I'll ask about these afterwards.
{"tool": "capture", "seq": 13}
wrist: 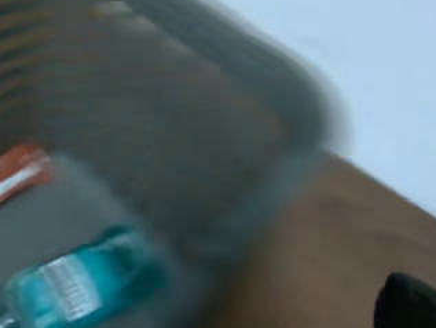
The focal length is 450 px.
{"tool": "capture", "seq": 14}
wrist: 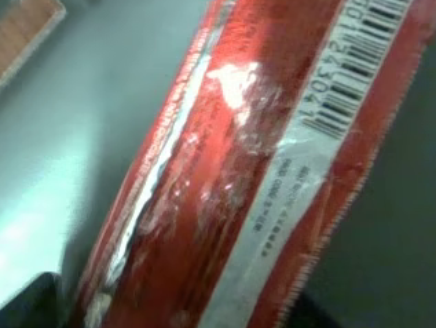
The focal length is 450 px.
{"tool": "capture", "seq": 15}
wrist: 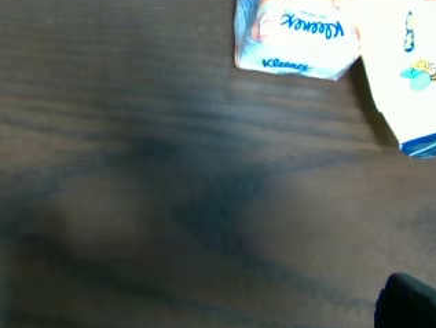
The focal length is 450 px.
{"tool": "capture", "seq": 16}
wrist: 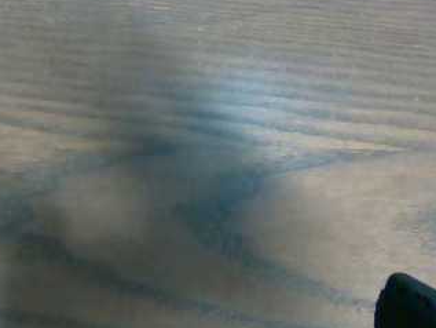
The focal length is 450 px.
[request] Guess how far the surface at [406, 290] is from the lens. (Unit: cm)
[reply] Roughly 9.1 cm.
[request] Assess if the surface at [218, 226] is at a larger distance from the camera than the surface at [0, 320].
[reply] Yes.
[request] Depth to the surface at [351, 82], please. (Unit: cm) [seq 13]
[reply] Roughly 62.2 cm.
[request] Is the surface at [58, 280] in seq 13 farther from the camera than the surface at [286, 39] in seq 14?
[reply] Yes.
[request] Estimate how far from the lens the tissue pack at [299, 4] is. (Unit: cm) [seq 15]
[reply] Roughly 20.7 cm.
